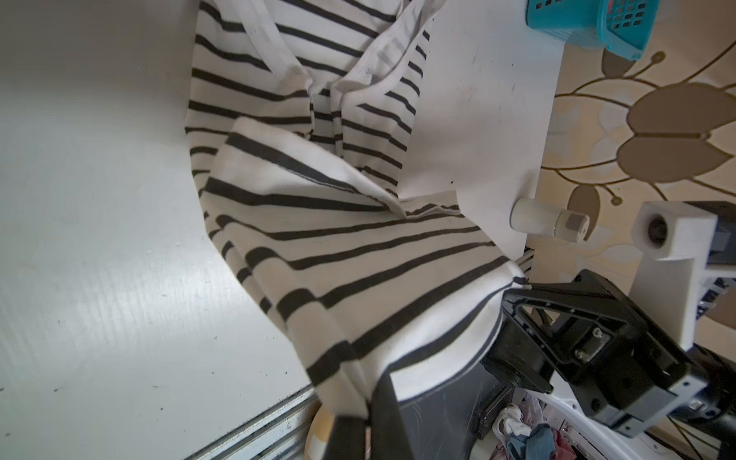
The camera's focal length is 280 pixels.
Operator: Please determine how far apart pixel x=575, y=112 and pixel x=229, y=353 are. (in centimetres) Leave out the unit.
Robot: 71.6
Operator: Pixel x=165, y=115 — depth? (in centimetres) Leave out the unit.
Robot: 17.8
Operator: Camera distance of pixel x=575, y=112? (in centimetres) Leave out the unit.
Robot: 56.6
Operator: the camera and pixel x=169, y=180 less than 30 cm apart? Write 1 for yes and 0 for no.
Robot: 1
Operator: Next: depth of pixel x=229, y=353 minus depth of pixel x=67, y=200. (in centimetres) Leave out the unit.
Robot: 8.5
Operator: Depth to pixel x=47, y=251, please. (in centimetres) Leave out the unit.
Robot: 16.0
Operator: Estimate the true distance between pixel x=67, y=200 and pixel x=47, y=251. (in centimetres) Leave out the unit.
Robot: 3.0
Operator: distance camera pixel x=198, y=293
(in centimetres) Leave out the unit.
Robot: 21.6
